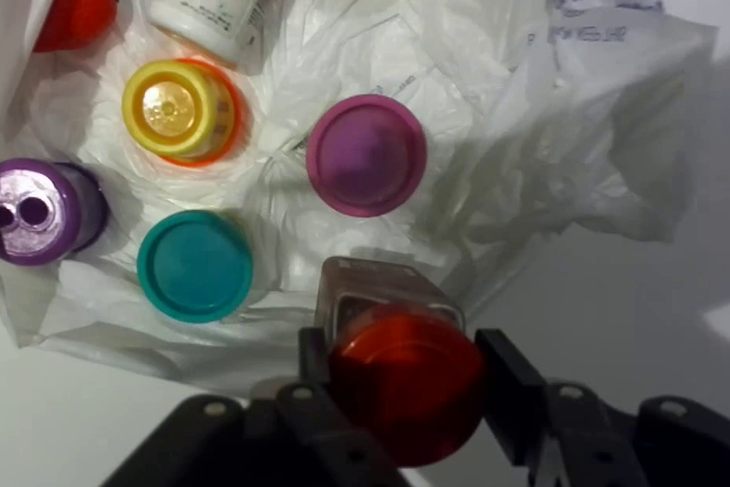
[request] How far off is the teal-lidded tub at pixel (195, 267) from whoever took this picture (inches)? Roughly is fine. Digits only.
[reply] 10
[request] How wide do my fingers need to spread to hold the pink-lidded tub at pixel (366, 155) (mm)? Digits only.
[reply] 51
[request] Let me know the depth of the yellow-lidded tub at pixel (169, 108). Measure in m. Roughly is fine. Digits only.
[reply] 0.23
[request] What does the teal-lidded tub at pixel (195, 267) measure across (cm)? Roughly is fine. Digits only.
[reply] 5
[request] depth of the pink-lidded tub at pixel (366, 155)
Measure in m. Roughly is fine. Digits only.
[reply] 0.25
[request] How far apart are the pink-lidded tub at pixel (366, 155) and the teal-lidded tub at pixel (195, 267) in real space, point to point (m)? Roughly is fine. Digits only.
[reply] 0.09
